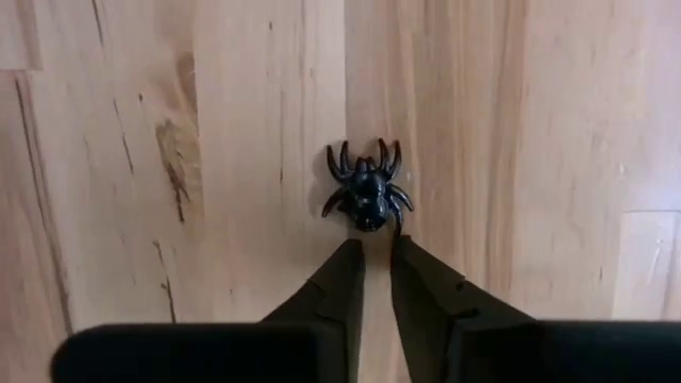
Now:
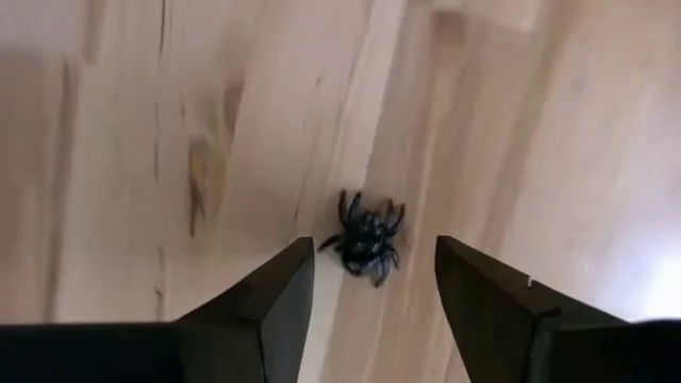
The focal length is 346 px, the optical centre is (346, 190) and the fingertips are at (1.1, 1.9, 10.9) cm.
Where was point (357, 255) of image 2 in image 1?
[365, 208]
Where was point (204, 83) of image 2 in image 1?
[155, 63]
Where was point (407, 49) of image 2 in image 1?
out of view
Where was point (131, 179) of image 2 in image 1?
[109, 180]
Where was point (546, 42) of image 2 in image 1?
out of view
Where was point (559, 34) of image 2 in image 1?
out of view
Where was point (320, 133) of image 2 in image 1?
[286, 84]
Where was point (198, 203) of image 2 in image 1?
[179, 187]
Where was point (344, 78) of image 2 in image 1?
[297, 17]
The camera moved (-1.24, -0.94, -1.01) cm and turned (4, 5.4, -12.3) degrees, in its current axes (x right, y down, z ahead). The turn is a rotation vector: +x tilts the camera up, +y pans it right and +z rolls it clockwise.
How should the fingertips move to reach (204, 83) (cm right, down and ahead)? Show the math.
In image 1: (155, 63)
Lens distortion: small
Without the rotation = (155, 63) rotated by (-4, -5.4, 12.3) degrees = (147, 42)
Disparity in x = 147 - 204 = -57 px
Pixels from centre = 147 - 346 = -199 px
Depth = (focal length * move right - pixels from centre * move ahead) / disparity = (346 * (-1.24) - (-199) * (-1.01)) / (-57) = (-429.04 - 200.99) / (-57) = -630.03 / (-57) = 11.1 cm
Right of the camera = (x - centre x) * depth / focal length = (204 - 346) * 11.1 / 346 = -4.6 cm
Down from the camera = (y - centre y) * depth / focal length = (83 - 190) * 11.1 / 346 = -3.4 cm
From the fingertips = (right, down, depth) - fingertips = (-4.6, -3.4, 11.1) - (1.1, 1.9, 10.9) = (-5.7, -5.3, 0.2) cm
Between the fingers? no
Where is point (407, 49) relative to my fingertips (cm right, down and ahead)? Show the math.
In image 1: out of view, so can't triangulate
Depth ≈ 11.1 cm
Right of the camera = (x - centre x) * depth / focal length = (407 - 346) * 11.1 / 346 = 2.0 cm
Down from the camera = (y - centre y) * depth / focal length = (49 - 190) * 11.1 / 346 = -4.5 cm
From the fingertips = (right, down, depth) - fingertips = (2.0, -4.5, 11.1) - (1.1, 1.9, 10.9) = (0.9, -6.4, 0.2) cm
Between the fingers? no
